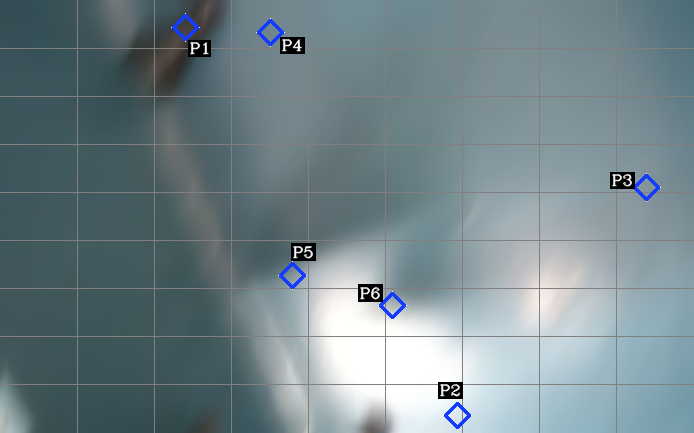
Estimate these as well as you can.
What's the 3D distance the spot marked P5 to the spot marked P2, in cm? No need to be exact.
~6 centimeters
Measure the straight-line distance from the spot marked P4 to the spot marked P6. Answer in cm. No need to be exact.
~8 centimeters
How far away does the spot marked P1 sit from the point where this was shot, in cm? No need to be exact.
~11 centimeters
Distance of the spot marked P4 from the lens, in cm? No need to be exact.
~11 centimeters
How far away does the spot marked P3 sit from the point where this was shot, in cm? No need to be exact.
~11 centimeters
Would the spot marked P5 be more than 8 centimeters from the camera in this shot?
yes
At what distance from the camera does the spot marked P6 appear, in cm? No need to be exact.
~12 centimeters
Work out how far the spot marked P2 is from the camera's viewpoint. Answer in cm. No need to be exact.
~13 centimeters
